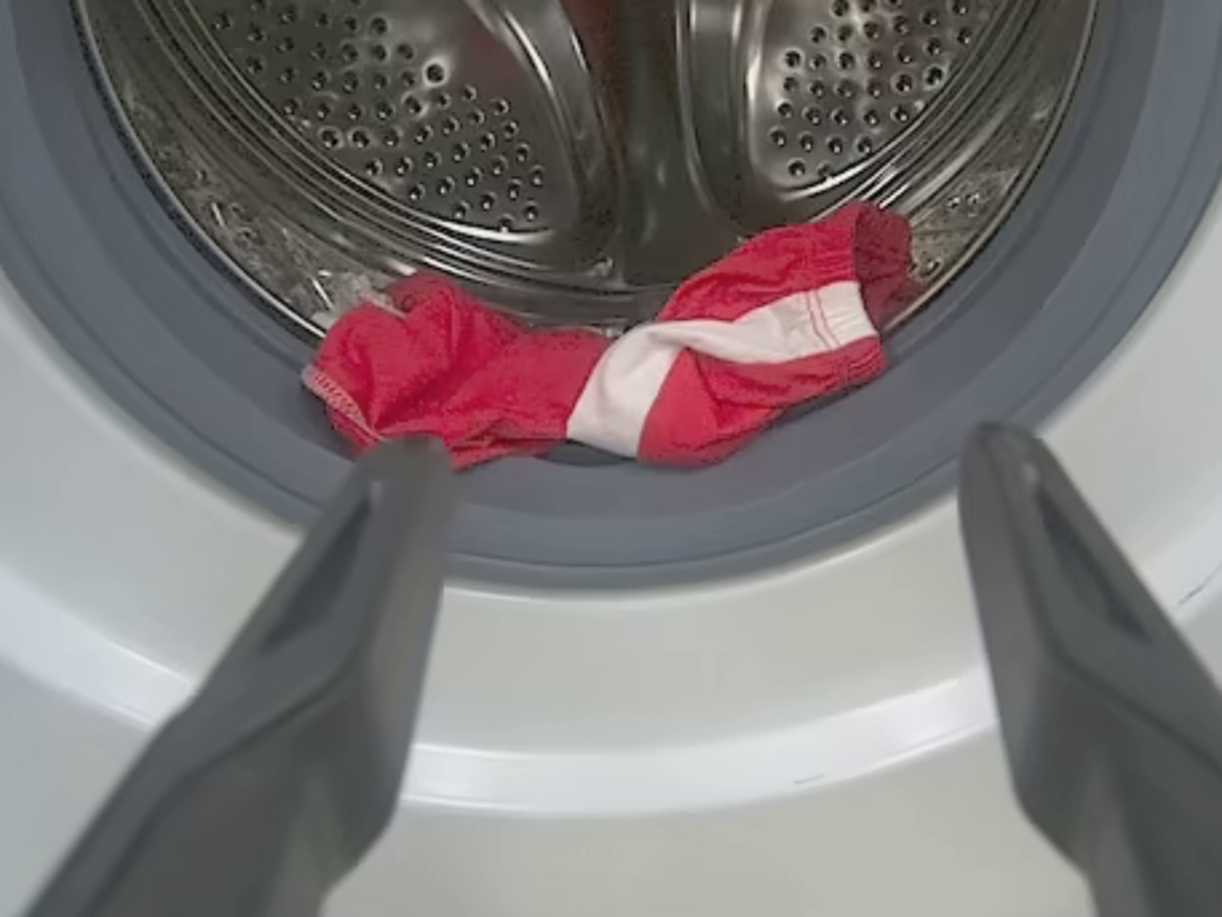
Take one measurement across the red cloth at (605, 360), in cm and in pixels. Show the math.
Physical span ≈ 18.2 cm
Edges: (326, 407), (890, 314)
Span in pixels = sqrt((890 - 326)^2 + (407 - 314)^2) = 572 px
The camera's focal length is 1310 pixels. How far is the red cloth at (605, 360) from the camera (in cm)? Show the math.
Distance = focal length * physical span / span in pixels = 1310 * 18.2 / 572 = 41.7 cm
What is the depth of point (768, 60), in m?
0.700
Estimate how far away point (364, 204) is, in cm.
72.6
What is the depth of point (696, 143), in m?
0.722
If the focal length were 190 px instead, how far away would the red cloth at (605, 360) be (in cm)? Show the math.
Distance = focal length * physical span / span in pixels = 190 * 18.2 / 572 = 6.0 cm
